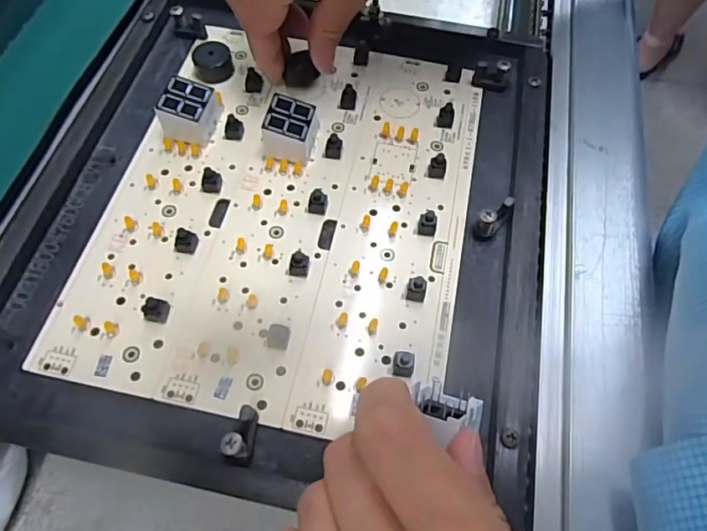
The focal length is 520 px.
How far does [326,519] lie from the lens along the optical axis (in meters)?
0.143

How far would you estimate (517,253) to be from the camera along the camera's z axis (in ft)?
0.798

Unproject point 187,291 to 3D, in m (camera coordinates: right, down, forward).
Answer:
(-0.073, 0.011, 0.230)

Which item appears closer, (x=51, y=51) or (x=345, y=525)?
(x=345, y=525)

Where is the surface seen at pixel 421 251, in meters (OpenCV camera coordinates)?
(0.031, -0.006, 0.243)

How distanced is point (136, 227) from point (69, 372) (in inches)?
2.77

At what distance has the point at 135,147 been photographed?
0.875 ft

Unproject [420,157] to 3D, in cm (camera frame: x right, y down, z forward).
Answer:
(3.4, -5.5, 26.9)

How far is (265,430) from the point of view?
20.3cm

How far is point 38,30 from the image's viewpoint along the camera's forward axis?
0.294m

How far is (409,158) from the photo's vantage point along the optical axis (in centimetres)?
26.9

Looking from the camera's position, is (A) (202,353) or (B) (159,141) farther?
(B) (159,141)

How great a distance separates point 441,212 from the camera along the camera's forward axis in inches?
9.97

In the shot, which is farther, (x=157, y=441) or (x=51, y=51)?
(x=51, y=51)

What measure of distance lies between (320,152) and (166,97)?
3.10 inches

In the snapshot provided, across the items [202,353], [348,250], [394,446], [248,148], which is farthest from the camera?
[248,148]

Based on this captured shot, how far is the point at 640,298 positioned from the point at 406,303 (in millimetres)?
99

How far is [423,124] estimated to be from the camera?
280mm

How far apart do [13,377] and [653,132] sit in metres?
1.442

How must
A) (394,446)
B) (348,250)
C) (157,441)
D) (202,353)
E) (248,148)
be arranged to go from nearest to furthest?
(394,446)
(157,441)
(202,353)
(348,250)
(248,148)

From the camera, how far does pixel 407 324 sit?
0.742 feet

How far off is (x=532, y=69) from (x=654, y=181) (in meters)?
1.126

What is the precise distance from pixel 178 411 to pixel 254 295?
0.186 feet
